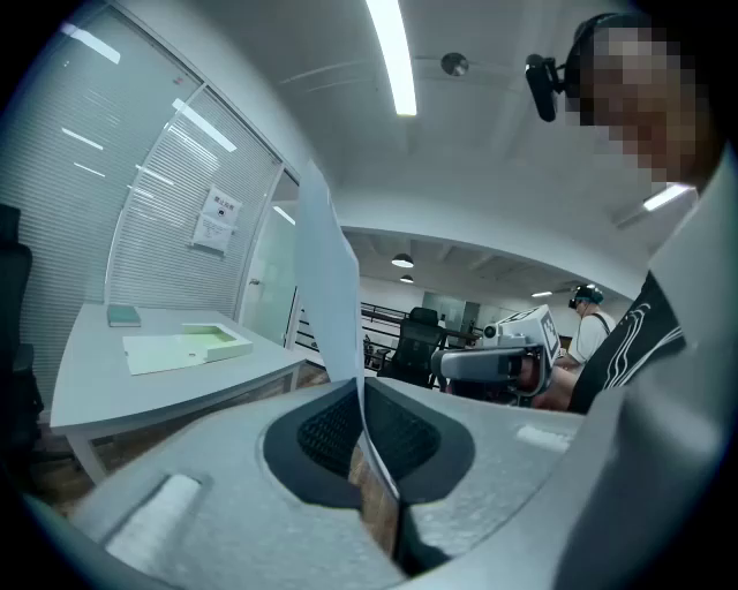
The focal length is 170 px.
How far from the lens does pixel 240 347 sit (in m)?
0.690

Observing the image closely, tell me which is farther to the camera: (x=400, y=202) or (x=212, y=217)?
(x=400, y=202)

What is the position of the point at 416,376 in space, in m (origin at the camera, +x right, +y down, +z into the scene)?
(0.567, 0.957, 1.840)

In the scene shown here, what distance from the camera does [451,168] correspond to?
219.5 centimetres

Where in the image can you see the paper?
(329,289)

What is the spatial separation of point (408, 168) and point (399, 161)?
21.7 centimetres

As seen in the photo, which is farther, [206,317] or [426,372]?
[426,372]

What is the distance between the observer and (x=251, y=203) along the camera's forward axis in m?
1.388

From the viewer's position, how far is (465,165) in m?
2.128

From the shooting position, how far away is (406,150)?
228.0 centimetres

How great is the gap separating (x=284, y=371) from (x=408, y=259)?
139.15 inches

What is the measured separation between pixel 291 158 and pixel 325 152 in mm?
811

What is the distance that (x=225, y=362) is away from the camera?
58.7 cm

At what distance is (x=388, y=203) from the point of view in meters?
2.420

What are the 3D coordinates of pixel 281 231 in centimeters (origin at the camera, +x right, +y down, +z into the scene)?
(-110.0, -79.9, 204.7)

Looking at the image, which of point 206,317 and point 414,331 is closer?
point 206,317

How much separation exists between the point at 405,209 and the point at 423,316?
1.534 meters

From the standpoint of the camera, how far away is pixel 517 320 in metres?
0.192
